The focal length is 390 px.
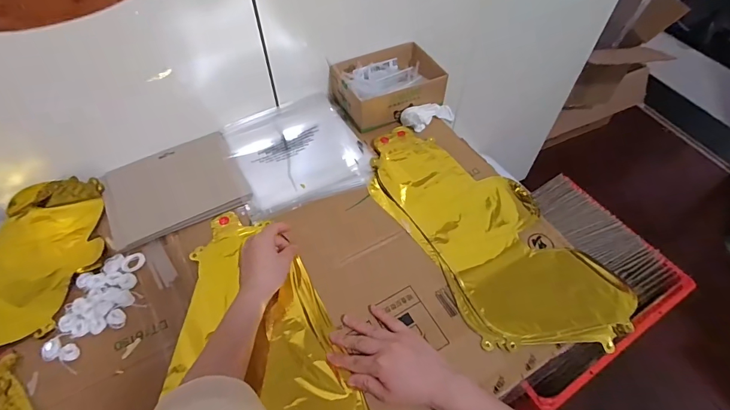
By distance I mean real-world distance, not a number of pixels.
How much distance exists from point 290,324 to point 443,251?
0.235 m

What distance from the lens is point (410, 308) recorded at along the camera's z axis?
0.520m

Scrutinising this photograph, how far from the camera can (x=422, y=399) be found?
0.422 meters

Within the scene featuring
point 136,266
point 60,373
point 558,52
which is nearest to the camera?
point 60,373

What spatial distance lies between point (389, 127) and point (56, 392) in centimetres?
60.7

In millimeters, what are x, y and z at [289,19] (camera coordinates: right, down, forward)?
(-124, -306, 639)

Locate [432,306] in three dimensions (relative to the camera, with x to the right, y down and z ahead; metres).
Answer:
(0.091, 0.137, 0.523)

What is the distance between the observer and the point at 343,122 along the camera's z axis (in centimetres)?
71.1

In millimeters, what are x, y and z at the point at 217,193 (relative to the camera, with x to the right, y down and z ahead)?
(-239, -19, 630)

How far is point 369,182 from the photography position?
0.638 metres

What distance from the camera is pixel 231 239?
0.570 m

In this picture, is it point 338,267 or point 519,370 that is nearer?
point 519,370

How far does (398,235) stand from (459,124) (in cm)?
98.1

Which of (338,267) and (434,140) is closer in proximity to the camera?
(338,267)

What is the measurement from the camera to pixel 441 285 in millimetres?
539

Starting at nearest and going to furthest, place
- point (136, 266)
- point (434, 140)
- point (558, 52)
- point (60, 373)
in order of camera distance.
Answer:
point (60, 373), point (136, 266), point (434, 140), point (558, 52)

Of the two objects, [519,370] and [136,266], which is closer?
[519,370]

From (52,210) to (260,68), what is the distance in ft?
1.304

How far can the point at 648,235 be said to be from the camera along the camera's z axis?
1817 millimetres

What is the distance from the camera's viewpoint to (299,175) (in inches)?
25.23

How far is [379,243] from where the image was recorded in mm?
579

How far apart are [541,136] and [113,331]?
1.383m

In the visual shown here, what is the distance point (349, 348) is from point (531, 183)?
55.36 inches
